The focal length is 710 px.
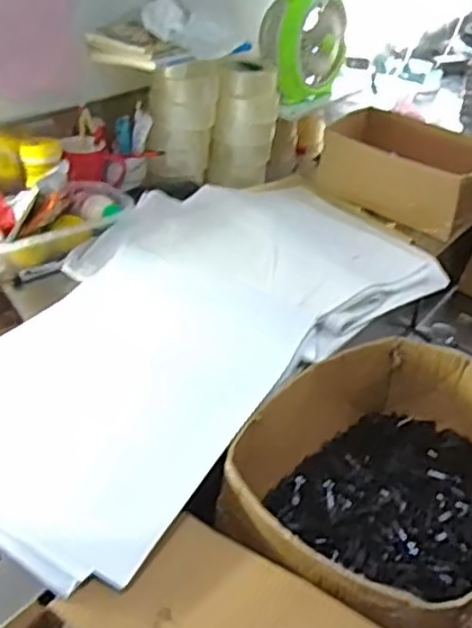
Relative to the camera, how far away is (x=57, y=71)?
3.913 ft

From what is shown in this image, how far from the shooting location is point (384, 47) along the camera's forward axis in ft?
6.77

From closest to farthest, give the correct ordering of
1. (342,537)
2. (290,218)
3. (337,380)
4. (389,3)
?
1. (342,537)
2. (337,380)
3. (290,218)
4. (389,3)

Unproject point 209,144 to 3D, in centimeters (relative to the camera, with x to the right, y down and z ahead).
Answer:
(-4.9, -31.7, 129.4)

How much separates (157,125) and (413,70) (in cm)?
110.3

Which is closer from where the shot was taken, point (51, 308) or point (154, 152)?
point (51, 308)

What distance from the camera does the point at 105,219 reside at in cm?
108.1

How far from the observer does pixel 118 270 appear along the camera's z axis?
1027 millimetres

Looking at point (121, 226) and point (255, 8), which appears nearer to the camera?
point (121, 226)

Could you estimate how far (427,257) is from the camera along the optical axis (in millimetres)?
1145

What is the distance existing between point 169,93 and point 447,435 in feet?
2.44

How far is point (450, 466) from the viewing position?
0.92 meters

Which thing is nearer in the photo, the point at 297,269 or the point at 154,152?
the point at 297,269

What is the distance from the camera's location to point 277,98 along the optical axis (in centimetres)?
130.8

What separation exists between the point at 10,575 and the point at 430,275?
0.71m

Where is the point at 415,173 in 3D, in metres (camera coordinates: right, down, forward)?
(0.316, -0.248, 1.209)

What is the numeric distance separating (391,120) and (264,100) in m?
0.29

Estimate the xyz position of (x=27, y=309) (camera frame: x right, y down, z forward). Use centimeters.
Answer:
(-27.4, -0.8, 95.6)

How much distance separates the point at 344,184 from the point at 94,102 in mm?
474

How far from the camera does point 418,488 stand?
88.0 cm

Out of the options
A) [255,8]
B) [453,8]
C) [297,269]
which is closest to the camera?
[297,269]

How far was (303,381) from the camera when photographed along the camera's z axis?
881 mm

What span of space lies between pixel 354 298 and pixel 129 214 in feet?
1.24
